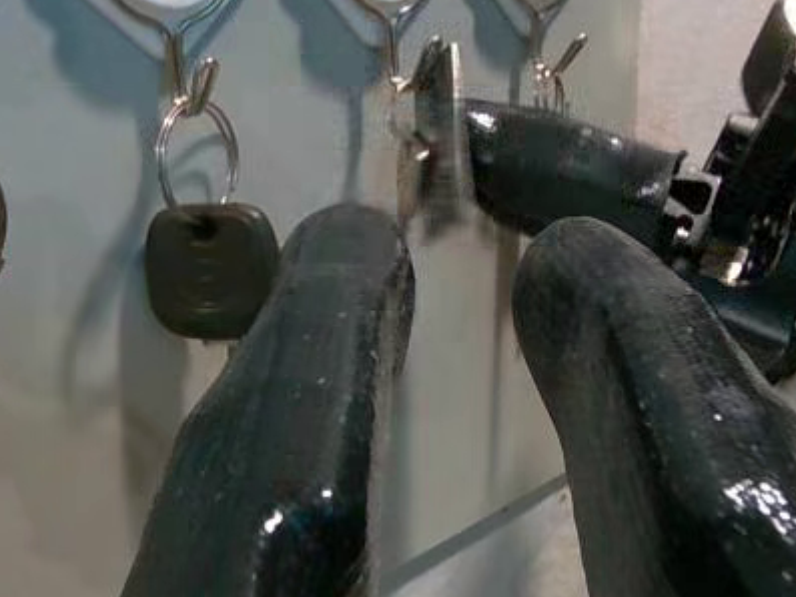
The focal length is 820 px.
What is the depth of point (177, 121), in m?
0.192
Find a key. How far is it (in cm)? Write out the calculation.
Location: (211, 253)
Edge pixels: (211, 205), (211, 339)
Size in pixels = 339 − 205 = 134 px
Physical size ≈ 3.1 cm
Distance = focal length × physical size / size in pixels = 820 × 3.1 / 134 = 19.0 cm
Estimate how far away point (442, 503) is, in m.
0.280
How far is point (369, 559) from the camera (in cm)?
6.2
